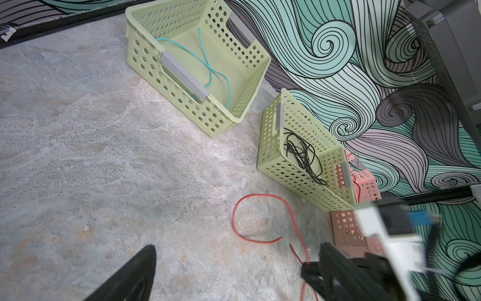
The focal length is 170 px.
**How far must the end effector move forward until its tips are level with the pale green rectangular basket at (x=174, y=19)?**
34.7 cm more.

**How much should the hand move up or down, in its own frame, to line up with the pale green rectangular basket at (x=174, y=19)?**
Go 16.0 cm up.

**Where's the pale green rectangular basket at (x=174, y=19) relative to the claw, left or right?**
Pretty sure it's left.

